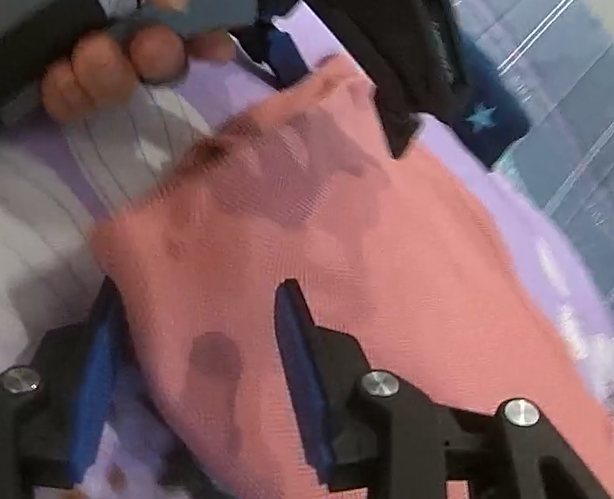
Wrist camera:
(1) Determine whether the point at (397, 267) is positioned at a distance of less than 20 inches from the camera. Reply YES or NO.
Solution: YES
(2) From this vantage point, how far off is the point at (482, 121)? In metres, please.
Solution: about 0.434 metres
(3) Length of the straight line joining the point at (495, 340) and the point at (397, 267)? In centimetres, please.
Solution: about 9.4 centimetres
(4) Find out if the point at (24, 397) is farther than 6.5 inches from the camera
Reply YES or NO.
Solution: NO
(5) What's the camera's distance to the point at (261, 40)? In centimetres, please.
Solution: about 21.3 centimetres
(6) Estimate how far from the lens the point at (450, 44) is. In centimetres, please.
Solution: about 14.4 centimetres
